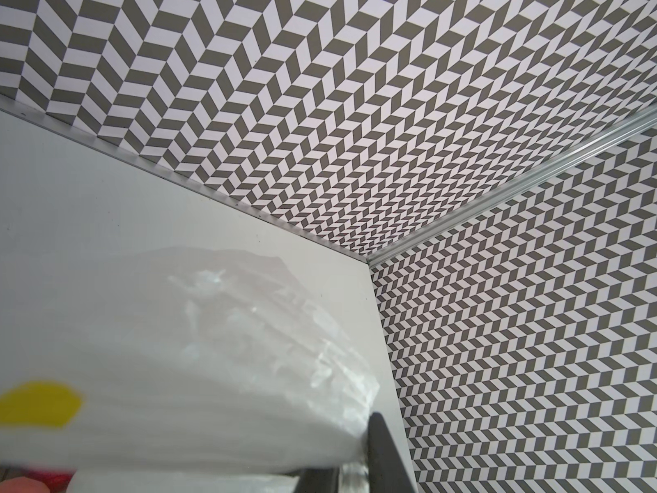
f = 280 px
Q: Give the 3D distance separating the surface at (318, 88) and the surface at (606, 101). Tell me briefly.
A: Approximately 56.0 cm.
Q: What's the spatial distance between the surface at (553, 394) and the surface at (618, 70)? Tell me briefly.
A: About 59.1 cm.
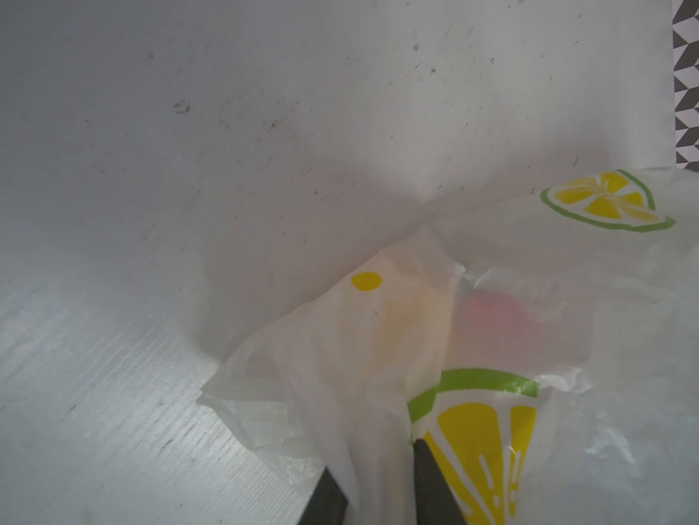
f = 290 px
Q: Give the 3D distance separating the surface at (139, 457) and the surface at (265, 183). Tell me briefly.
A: Approximately 12.9 cm.
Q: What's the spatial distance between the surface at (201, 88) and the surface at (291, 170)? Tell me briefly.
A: About 4.5 cm.
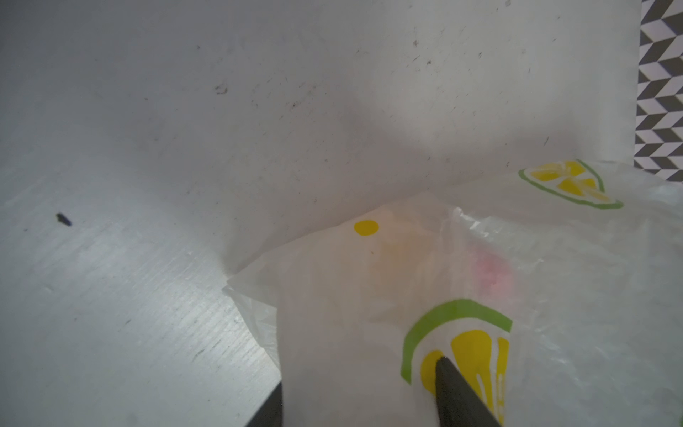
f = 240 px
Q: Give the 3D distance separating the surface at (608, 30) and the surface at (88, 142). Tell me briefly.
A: Approximately 49.0 cm.
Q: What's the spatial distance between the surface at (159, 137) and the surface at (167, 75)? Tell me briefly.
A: About 2.6 cm.
